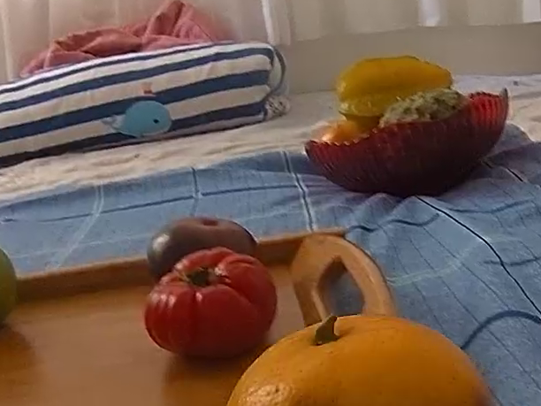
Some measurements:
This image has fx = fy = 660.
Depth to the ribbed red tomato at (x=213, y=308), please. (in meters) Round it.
About 0.29 m.

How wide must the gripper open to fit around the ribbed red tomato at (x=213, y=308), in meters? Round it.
Approximately 0.06 m.

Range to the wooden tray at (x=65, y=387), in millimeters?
Roughly 287 mm.

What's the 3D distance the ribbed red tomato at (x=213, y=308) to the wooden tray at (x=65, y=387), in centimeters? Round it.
Looks like 8 cm.

